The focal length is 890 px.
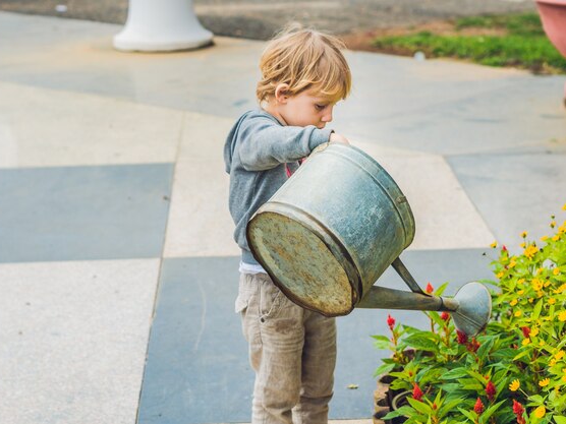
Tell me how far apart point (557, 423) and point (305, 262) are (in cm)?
70

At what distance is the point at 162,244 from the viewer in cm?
431

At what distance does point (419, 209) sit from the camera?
4660mm

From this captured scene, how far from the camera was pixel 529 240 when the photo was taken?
411 centimetres

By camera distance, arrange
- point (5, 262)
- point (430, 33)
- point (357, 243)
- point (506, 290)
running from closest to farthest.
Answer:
point (357, 243) < point (506, 290) < point (5, 262) < point (430, 33)

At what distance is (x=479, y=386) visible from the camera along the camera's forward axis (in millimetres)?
2310

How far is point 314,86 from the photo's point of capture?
219 cm

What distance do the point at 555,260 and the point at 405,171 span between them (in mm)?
2603

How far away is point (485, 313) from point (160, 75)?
5.81 m

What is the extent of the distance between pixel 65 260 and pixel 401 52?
17.4 feet

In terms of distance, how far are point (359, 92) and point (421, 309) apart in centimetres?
504

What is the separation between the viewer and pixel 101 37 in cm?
958

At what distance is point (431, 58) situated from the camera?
8.33 meters

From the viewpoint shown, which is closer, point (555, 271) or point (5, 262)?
point (555, 271)

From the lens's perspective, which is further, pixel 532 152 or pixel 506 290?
pixel 532 152

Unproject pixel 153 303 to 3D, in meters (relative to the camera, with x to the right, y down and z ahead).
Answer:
(-0.54, 0.38, 3.72)

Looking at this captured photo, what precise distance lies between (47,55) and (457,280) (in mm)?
5917

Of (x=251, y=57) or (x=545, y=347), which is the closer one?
(x=545, y=347)

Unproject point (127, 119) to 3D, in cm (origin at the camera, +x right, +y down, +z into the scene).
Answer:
(-112, -67, 639)

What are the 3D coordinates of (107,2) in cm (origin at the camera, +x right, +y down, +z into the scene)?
(-242, -289, 1222)

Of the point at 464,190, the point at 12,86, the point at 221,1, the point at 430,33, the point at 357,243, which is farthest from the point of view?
the point at 221,1

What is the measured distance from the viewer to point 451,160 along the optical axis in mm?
5381

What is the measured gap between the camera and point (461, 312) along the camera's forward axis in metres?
2.36
